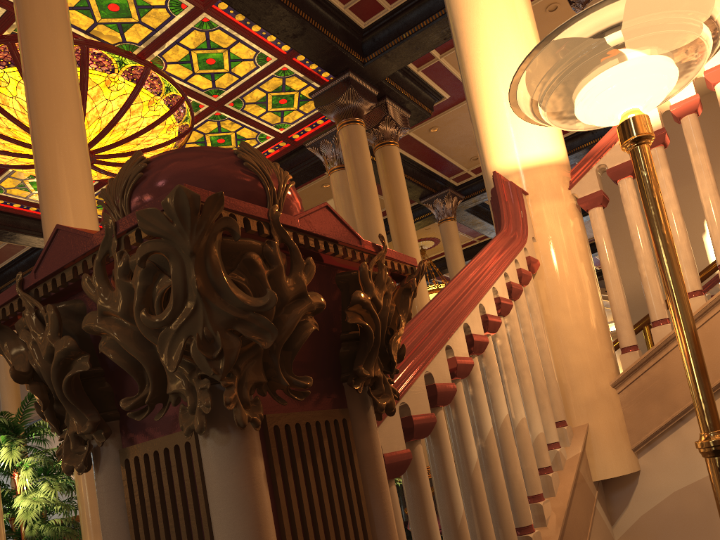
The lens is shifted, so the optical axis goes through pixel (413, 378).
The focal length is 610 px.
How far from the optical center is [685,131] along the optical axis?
222cm

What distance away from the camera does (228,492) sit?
27.7 inches

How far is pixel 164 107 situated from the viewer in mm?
7591

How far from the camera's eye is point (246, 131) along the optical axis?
8.93 meters

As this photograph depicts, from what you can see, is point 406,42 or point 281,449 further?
point 406,42

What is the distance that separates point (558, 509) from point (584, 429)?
460mm

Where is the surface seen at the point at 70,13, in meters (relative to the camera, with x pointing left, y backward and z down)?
(3.48, -6.21, -3.71)

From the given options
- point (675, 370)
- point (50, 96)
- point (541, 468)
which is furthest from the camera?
point (50, 96)

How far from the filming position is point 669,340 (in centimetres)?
219

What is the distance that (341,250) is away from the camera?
0.85 metres

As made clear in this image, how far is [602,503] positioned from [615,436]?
10.5 inches

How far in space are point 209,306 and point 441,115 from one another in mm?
9826

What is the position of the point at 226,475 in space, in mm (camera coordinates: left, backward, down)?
(209, -706, 112)

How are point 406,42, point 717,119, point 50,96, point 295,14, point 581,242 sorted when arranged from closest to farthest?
point 581,242 < point 50,96 < point 295,14 < point 406,42 < point 717,119

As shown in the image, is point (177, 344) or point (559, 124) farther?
point (559, 124)

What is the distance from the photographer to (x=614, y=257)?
235cm

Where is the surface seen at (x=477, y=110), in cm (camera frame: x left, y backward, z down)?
(-27, -251, -110)

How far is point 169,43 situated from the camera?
6.90 m

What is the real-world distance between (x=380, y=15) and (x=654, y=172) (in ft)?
22.4

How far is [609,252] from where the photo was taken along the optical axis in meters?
2.35

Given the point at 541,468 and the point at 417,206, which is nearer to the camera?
the point at 541,468

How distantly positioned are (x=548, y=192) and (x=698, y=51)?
88 cm

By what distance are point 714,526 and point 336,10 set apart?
697 cm
